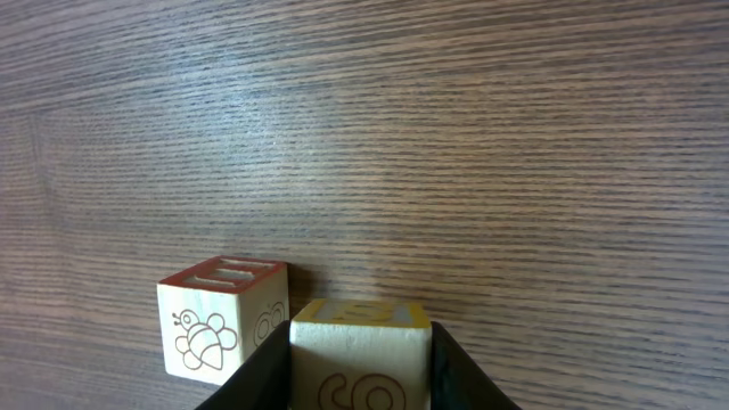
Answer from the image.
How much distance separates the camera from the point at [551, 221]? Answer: around 10.5 centimetres
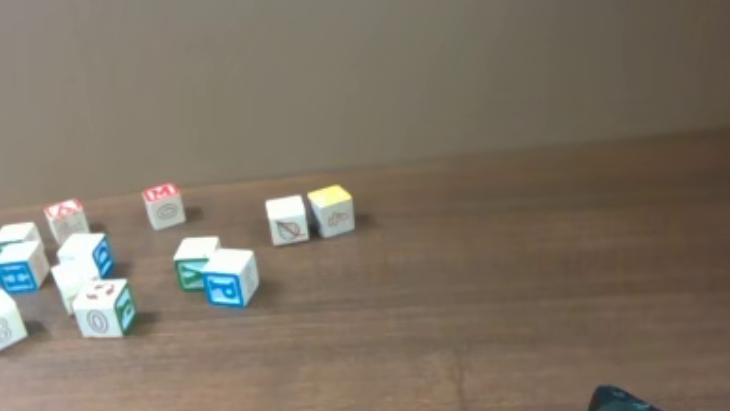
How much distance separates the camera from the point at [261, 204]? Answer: around 57.7 centimetres
